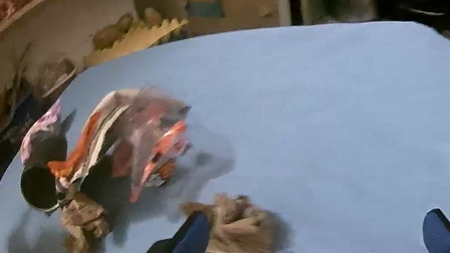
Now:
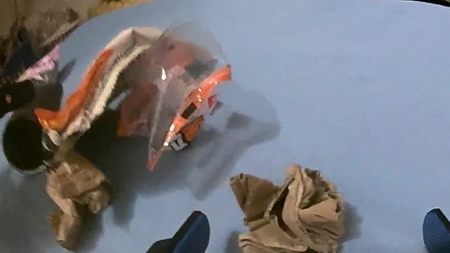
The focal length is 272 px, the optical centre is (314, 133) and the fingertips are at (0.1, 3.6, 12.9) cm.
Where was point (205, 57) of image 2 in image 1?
[174, 109]
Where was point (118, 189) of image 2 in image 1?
[115, 218]
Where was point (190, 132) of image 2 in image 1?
[165, 172]
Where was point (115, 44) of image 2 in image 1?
[102, 106]
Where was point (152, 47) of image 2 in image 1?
[130, 107]
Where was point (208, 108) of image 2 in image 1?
[176, 152]
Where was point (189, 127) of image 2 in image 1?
[164, 167]
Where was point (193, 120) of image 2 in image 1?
[165, 163]
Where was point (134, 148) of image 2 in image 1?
[122, 187]
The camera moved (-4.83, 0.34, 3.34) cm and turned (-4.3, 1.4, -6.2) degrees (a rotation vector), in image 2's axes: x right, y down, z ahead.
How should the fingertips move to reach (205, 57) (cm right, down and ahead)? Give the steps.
Same point in image 1: (174, 109)
Lens distortion: too large to triangulate
Depth: about 13.6 cm
Right of the camera: about -6.0 cm
Down from the camera: about -4.2 cm
Offset = (right, down, depth) - fingertips = (-6.0, -4.2, 13.6) - (0.1, 3.6, 12.9) = (-6.1, -7.8, 0.7) cm
Is that point where the fingertips would close? no
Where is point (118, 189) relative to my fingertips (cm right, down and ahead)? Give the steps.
Same point in image 1: (115, 218)
Lens distortion: too large to triangulate
Depth: about 14.3 cm
Right of the camera: about -13.0 cm
Down from the camera: about 3.7 cm
Offset = (right, down, depth) - fingertips = (-13.0, 3.7, 14.3) - (0.1, 3.6, 12.9) = (-13.1, 0.1, 1.4) cm
Is that point where the fingertips would close? no
